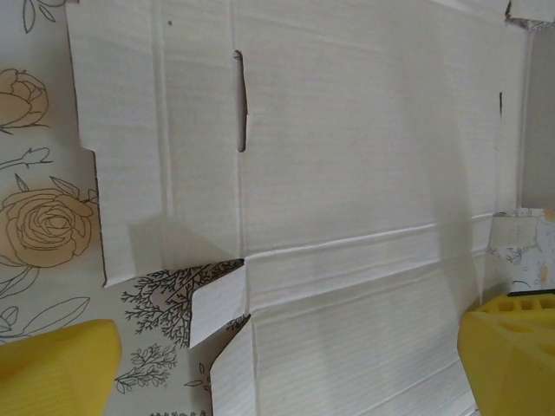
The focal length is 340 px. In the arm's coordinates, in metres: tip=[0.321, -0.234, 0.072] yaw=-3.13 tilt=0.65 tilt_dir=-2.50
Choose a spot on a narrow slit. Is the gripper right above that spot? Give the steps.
Narrow slit: pixel (240, 113)
Where the gripper would land: (221, 286)
Error right in the image ≈ 0.013 m
Error up in the image ≈ 0.070 m
Image right, in the arm's axes = (cos(yaw), sin(yaw)) = (cos(-3.13), sin(-3.13)) = (-1.000, -0.012)
Image up, in the arm's axes = (-sin(yaw), cos(yaw)) = (0.012, -1.000)
Move = error right × image right + error up × image up = 0.013 × (-1.000, -0.012) + 0.070 × (0.012, -1.000) = (-0.012, -0.070) m
Target = tip + move = (0.321, -0.234) + (-0.012, -0.070) = (0.309, -0.304) m
Distance to move = √((-0.012)² + (-0.070)²) = 0.071 m
Lined up (within 0.02 m)? 0.071 ≥ 0.02, so no
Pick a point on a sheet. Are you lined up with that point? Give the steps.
Sheet: pixel (347, 173)
Where the gripper would land: (221, 286)
Error right in the image ≈ 0.071 m
Error up in the image ≈ 0.044 m
Image right, in the arm's axes = (cos(yaw), sin(yaw)) = (cos(-3.13), sin(-3.13)) = (-1.000, -0.012)
Image up, in the arm's axes = (-sin(yaw), cos(yaw)) = (0.012, -1.000)
Move = error right × image right + error up × image up = 0.071 × (-1.000, -0.012) + 0.044 × (0.012, -1.000) = (-0.070, -0.045) m
Target = tip + move = (0.321, -0.234) + (-0.070, -0.045) = (0.251, -0.279) m
Distance to move = √((-0.070)² + (-0.045)²) = 0.083 m
Lined up (within 0.02 m)? 0.083 ≥ 0.02, so no
